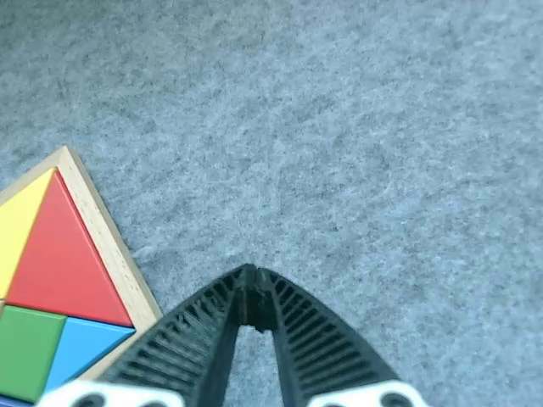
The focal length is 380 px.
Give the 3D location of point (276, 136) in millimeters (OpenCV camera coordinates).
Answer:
(-3, -33, 188)

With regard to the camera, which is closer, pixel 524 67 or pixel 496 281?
pixel 496 281

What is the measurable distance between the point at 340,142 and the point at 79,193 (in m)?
0.13

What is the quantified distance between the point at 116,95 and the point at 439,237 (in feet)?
0.62

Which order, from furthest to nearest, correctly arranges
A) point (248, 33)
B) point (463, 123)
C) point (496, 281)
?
point (248, 33), point (463, 123), point (496, 281)

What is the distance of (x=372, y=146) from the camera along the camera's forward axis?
6.86 inches

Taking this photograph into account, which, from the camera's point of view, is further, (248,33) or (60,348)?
(248,33)

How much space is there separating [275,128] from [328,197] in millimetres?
47

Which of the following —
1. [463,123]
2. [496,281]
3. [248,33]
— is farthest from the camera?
[248,33]

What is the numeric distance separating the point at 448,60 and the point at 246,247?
0.421 feet

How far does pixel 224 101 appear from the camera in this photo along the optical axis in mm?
203

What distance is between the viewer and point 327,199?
0.558 ft

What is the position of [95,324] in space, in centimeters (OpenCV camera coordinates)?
(-7.9, 5.1, 16.3)

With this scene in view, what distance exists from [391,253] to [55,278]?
15.0cm

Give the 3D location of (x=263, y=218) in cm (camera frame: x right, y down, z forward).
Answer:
(-0.8, 0.7, 17.4)

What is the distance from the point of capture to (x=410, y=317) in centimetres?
14.5

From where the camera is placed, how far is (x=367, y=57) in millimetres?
193

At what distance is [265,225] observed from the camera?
0.17 metres

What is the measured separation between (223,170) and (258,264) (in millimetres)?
51

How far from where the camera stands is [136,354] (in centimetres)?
8.5

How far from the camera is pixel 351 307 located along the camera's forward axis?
5.97 inches

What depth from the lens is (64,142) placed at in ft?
0.72
